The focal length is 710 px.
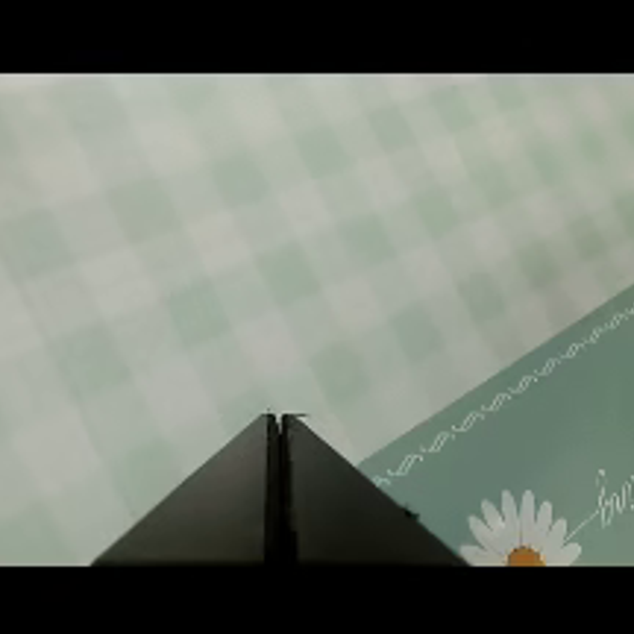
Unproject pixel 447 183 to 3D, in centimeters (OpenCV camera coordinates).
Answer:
(10.8, -11.1, 59.4)

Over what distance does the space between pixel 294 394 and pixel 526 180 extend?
31.7cm

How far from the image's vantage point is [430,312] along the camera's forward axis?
0.546m

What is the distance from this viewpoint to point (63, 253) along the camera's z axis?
42.3 centimetres

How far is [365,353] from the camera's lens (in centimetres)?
50.7

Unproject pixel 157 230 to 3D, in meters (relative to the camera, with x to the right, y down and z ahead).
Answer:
(-0.104, -0.056, 0.456)

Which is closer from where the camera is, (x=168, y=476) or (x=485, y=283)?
(x=168, y=476)

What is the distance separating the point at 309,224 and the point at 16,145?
0.666 ft

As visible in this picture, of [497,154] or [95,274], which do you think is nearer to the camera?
[95,274]

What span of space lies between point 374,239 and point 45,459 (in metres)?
0.284

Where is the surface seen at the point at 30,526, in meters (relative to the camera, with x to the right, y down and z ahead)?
(-0.155, 0.114, 0.374)

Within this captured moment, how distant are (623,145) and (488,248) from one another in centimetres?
24.0

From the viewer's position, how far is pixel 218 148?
49.6 cm

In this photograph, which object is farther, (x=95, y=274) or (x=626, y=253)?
(x=626, y=253)

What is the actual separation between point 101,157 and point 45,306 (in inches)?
4.24

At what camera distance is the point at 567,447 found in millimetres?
575

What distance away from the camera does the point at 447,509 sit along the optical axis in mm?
504

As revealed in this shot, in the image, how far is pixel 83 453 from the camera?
398 mm

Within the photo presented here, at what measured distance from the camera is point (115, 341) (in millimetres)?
424

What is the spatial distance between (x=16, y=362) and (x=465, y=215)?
371 mm

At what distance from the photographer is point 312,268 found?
0.506 metres
